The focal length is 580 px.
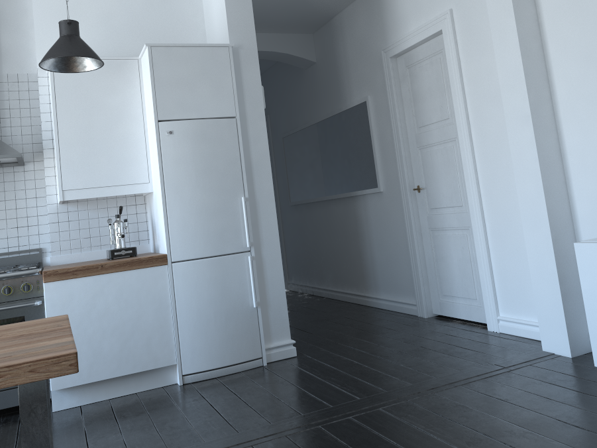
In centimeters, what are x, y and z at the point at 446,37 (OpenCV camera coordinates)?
(117, -146, 444)

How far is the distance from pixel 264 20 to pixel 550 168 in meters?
3.54

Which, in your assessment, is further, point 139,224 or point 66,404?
point 139,224

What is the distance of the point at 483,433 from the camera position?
2.70m

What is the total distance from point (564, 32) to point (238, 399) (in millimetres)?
2977

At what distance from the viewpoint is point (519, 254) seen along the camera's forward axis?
13.6ft

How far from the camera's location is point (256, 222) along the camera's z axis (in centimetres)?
441

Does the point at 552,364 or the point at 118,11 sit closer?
the point at 552,364

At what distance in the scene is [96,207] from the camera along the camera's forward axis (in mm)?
4568

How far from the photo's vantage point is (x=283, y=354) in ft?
14.6

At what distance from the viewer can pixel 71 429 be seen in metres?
3.49

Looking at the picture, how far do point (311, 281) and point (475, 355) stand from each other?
12.4 feet

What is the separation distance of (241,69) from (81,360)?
2303mm

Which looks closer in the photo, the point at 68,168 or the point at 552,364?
the point at 552,364

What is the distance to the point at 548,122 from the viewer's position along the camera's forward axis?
3624 mm

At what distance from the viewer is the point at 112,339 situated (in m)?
3.94

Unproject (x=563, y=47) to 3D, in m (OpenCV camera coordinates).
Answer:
(1.65, -1.09, 3.50)

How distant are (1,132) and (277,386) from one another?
2814mm

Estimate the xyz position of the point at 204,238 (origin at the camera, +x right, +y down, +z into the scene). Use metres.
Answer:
(-0.66, 0.10, 4.16)

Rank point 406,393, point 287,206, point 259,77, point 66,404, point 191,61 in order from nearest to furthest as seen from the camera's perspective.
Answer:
point 406,393 → point 66,404 → point 191,61 → point 259,77 → point 287,206

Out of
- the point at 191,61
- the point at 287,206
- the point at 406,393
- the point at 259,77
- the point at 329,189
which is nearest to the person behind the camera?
the point at 406,393

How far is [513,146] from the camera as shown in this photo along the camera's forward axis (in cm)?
374

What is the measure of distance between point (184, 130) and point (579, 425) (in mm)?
2932
